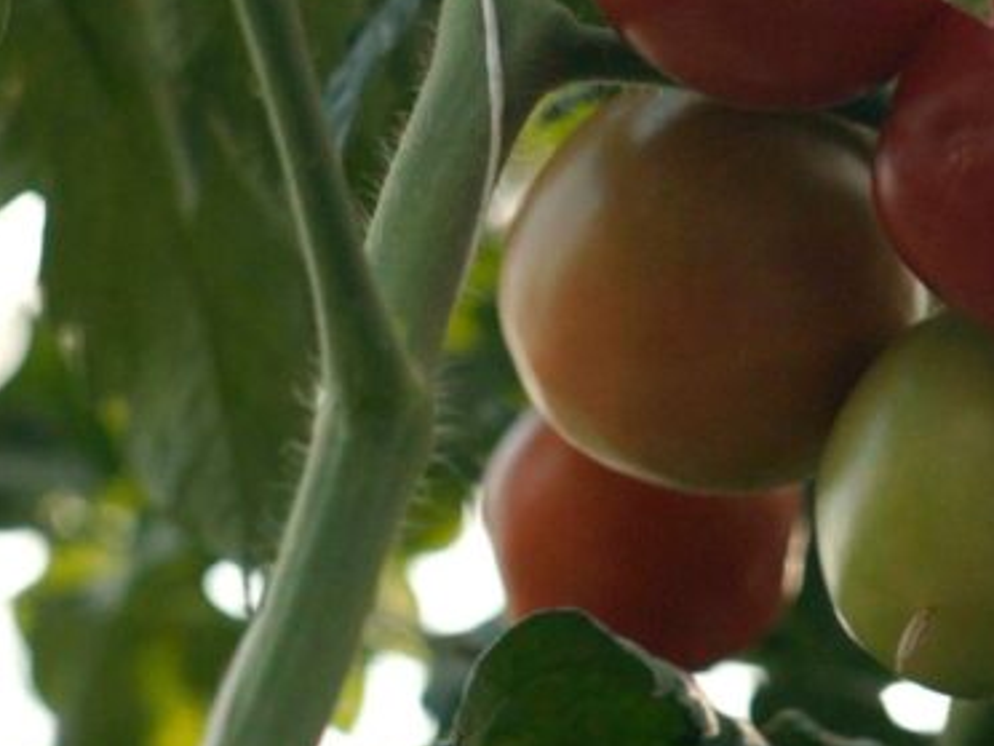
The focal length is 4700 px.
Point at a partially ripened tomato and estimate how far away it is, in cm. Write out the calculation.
Location: (701, 290)
Opposite edges: (551, 421), (859, 137)
Span in pixels = √((859 - 551)² + (421 - 137)²) = 419 px
Real span ≈ 6.8 cm
Depth = focal length · real span / span in pixels = 4700 · 6.8 / 419 = 76.3 cm
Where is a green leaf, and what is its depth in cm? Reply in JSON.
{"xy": [161, 233], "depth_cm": 94.5}
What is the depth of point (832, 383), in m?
0.775
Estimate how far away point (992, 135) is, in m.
0.718
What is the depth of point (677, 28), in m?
0.731
